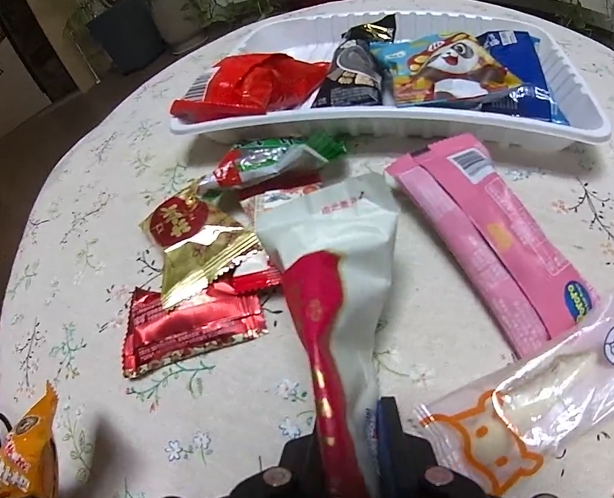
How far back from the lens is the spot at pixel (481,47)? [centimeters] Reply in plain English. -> Roughly 16.5 cm.
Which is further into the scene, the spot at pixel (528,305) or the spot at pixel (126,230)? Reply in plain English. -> I'd go with the spot at pixel (126,230).
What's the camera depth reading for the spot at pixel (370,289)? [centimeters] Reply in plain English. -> Approximately 11.9 cm.
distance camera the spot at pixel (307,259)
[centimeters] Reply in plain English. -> Somewhere near 12.2 cm.
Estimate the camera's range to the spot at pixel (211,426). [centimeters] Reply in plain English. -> Its depth is about 12.9 cm.
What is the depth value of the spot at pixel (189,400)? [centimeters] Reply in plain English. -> That's 13.8 cm.
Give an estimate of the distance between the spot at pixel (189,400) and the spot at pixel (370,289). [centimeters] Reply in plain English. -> It's about 9.1 cm.
